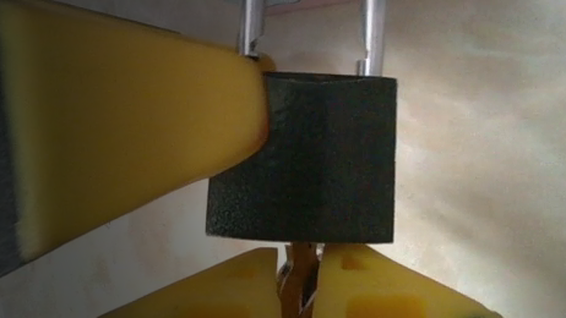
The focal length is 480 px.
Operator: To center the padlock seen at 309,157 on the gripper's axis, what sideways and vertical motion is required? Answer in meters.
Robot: Correction is 0.004 m right and 0.026 m up.
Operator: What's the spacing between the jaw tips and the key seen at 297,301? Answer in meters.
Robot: About 0.021 m.
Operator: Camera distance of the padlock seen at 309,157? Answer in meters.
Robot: Close to 0.082 m.
